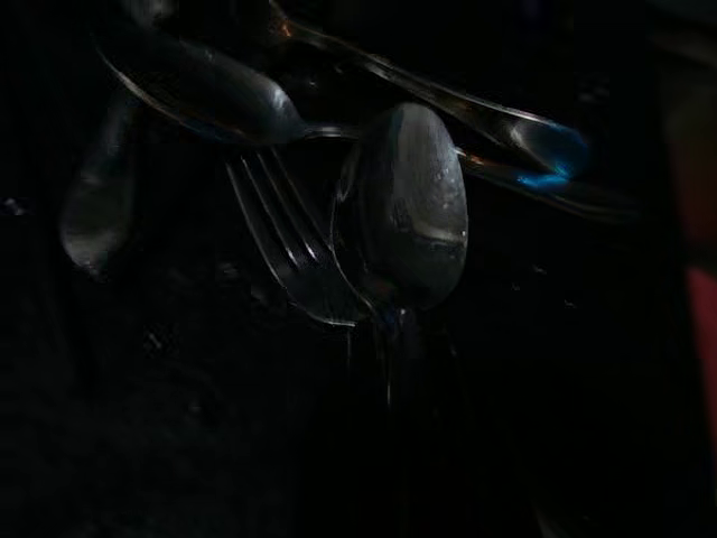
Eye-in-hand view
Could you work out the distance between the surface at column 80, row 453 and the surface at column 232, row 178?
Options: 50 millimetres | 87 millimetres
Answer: 87 millimetres
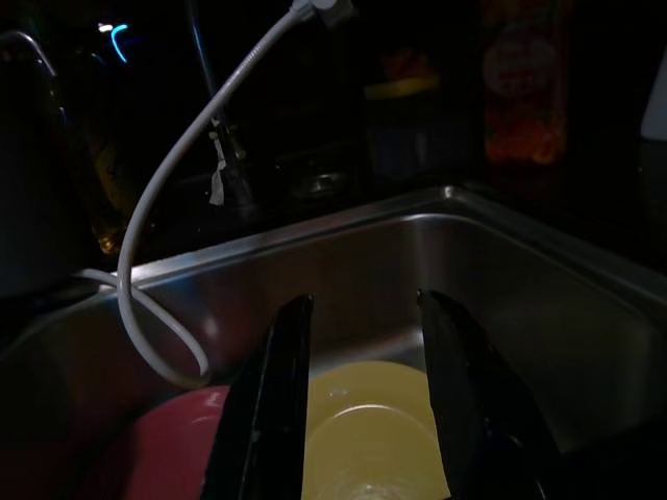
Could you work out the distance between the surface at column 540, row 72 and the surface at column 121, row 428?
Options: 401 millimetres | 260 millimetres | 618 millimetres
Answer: 618 millimetres
